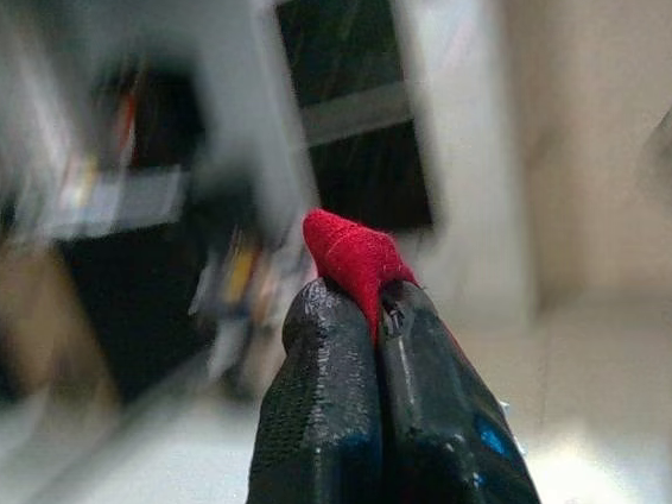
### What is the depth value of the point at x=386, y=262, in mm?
85

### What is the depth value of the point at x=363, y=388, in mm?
61

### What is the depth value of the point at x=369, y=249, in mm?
86

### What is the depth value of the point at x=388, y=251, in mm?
88

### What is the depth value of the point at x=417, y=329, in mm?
71

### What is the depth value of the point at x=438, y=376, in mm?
63

